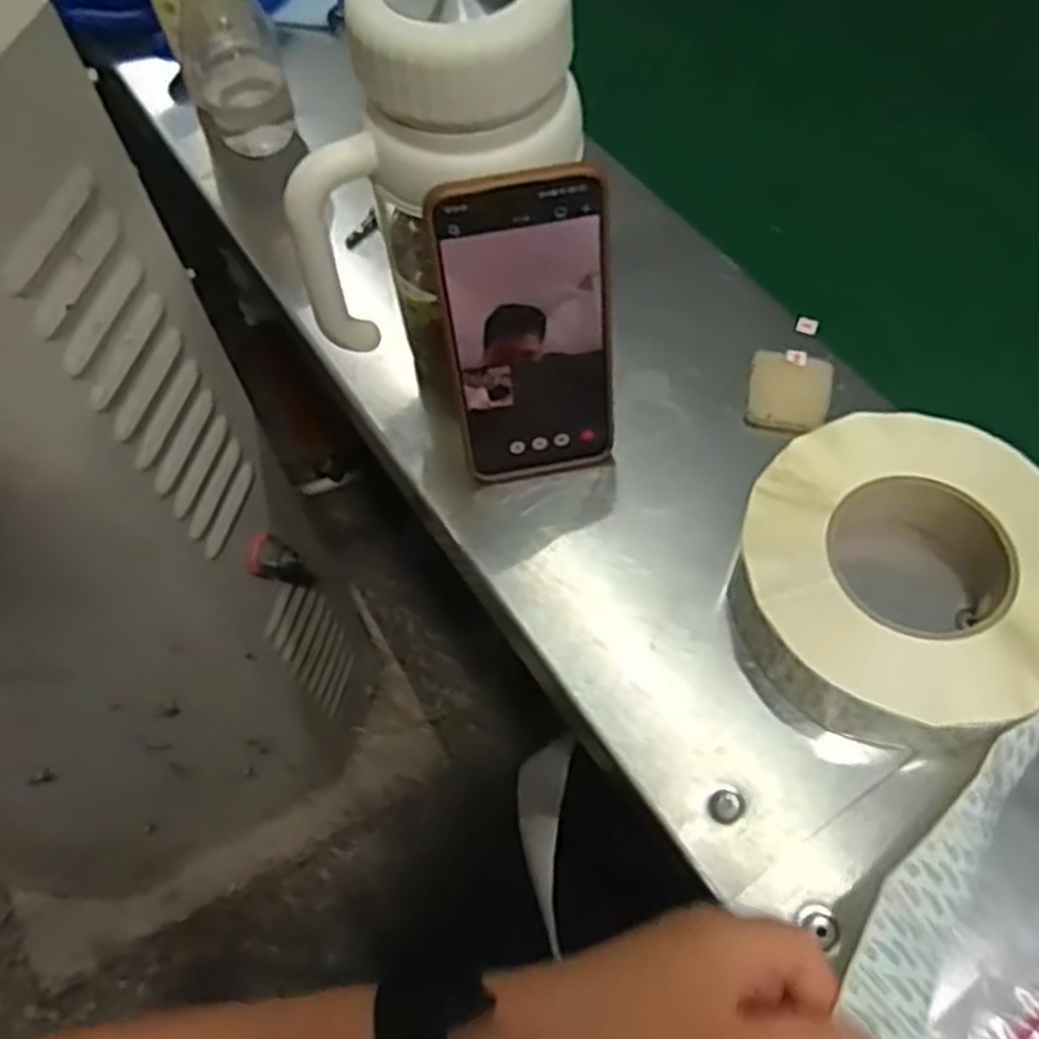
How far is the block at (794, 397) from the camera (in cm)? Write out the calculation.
Opposite edges: (747, 390), (832, 390)
Real span across the line of sight ≈ 4.6 cm
Apparent span = 832 - 747 = 85 px
Focal length ≈ 890 px
Distance from the camera = focal length · real span / apparent span = 890 · 4.6 / 85 = 48.2 cm
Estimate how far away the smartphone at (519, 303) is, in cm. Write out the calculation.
Opposite edges: (511, 174), (561, 470)
Real span across the line of sight ≈ 14.1 cm
Apparent span = √((561 - 511)² + (470 - 174)²) = 300 px
Distance from the camera = focal length · real span / apparent span = 890 · 14.1 / 300 = 41.8 cm
